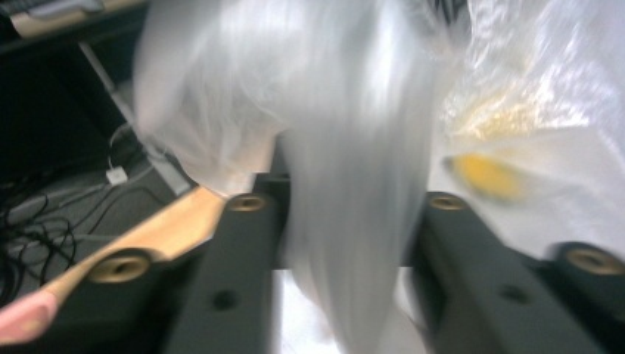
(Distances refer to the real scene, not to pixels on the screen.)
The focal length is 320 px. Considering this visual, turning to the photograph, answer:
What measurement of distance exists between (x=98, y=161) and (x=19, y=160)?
0.29 meters

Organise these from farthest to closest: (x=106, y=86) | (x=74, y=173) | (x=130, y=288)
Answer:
1. (x=74, y=173)
2. (x=106, y=86)
3. (x=130, y=288)

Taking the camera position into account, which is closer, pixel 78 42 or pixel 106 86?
pixel 78 42

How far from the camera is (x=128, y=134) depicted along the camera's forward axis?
1.46 metres

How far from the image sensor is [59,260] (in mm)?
1200

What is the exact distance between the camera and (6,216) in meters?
1.42

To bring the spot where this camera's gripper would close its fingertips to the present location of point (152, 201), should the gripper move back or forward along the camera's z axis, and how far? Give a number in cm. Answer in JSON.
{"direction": "forward", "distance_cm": 126.8}

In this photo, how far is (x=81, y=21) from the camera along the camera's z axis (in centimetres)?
75.9

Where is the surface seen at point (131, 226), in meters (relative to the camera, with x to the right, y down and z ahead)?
(-0.736, 0.198, 1.293)

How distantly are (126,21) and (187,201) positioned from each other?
2.152ft

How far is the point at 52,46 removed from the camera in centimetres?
71.5

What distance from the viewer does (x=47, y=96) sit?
49.38 inches

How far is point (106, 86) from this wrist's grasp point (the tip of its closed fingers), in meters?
1.49

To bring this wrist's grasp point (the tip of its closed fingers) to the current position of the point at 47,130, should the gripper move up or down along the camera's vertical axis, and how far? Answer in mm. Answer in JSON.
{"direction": "up", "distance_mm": 195}

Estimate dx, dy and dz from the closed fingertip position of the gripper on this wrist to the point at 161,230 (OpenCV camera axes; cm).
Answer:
(-17.5, 6.4, 25.0)

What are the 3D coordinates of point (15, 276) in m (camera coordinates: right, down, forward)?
(-1.088, 0.361, 1.163)

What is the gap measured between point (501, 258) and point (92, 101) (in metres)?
1.61

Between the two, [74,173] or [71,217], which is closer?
[71,217]

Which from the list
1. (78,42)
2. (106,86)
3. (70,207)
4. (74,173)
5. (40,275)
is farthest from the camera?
(74,173)

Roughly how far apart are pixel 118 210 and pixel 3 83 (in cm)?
60.8

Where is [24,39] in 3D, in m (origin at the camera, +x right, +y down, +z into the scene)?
(-0.639, -0.307, 0.704)

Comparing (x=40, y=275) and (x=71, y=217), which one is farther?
(x=71, y=217)

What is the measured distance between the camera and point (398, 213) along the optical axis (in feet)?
0.27

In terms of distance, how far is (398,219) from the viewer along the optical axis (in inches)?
3.22

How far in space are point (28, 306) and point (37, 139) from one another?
1.55 meters

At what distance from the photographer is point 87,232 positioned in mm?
1286

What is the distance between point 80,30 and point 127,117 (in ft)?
2.32
